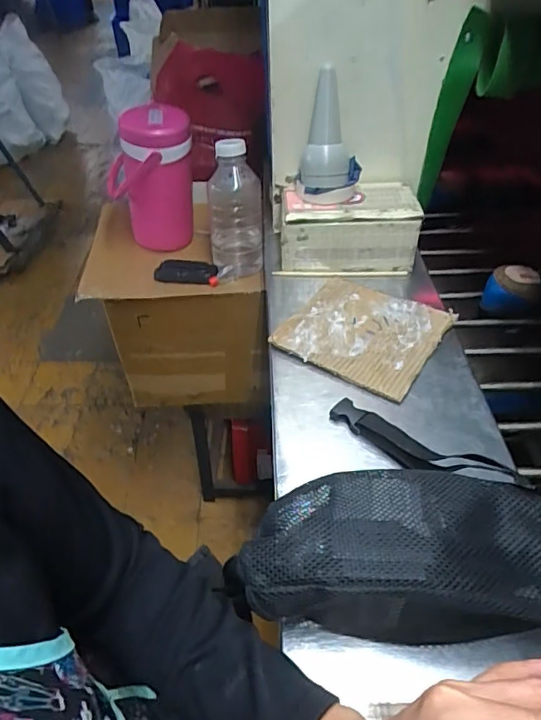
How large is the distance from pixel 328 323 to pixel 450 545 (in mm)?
353

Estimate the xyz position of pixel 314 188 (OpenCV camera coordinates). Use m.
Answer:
(0.062, -0.241, 0.720)

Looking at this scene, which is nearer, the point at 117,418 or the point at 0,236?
the point at 117,418

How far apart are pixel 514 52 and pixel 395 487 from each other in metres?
0.57

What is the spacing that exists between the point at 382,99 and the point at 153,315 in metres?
0.51

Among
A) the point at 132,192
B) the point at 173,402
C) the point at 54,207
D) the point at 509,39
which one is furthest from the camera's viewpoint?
the point at 54,207

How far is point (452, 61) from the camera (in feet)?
2.31

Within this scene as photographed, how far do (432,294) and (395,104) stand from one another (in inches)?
11.53

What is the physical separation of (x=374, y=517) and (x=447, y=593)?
0.07m

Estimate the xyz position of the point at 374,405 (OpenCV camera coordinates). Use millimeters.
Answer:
(115, 50, 565)

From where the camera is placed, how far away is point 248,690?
28.7cm

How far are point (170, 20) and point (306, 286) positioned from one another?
4.798 feet

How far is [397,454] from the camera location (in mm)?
504

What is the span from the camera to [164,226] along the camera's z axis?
97.1cm

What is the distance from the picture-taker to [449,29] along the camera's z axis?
26.98 inches

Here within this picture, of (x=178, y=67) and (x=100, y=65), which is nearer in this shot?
(x=178, y=67)

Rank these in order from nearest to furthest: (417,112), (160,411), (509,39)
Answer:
(509,39) → (417,112) → (160,411)

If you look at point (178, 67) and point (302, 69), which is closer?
point (302, 69)

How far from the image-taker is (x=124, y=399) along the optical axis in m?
1.68

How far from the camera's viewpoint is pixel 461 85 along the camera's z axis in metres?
0.73

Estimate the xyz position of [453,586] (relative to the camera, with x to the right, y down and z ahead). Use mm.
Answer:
(123, 152, 344)

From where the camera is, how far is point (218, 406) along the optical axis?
1.11 meters

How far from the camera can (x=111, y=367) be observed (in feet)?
5.93
